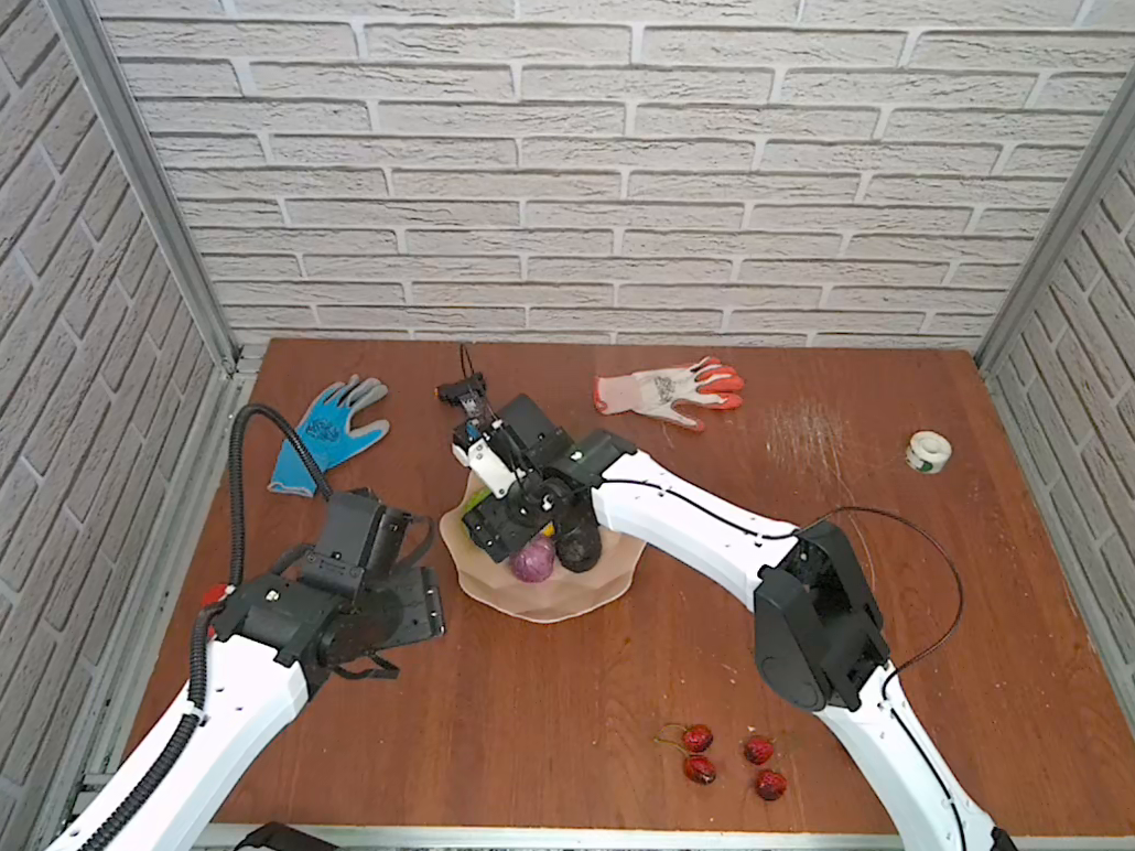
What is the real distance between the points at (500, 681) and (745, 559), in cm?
40.9
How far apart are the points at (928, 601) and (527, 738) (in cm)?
51.4
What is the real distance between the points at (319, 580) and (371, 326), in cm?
71.2
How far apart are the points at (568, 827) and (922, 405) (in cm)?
79.0
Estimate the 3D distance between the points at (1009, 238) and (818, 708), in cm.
83.6
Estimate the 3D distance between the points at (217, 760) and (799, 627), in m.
0.394
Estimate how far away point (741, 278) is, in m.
1.183
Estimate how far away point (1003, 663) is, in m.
0.937
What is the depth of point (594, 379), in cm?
121.1
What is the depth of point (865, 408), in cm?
119.1
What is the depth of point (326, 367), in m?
1.227
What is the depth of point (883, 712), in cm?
62.9
